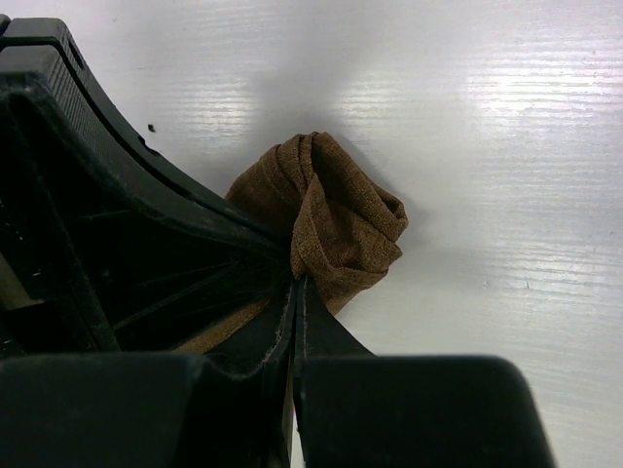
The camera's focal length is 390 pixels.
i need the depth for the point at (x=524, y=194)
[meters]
About 0.163 meters.
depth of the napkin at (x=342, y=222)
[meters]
About 0.162 meters.
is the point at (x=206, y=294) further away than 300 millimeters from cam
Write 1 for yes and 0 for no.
0
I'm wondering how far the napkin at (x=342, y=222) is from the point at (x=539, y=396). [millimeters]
About 128 millimeters.
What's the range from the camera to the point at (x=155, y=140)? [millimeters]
About 210 millimeters.
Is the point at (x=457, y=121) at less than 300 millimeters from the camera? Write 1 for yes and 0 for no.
1
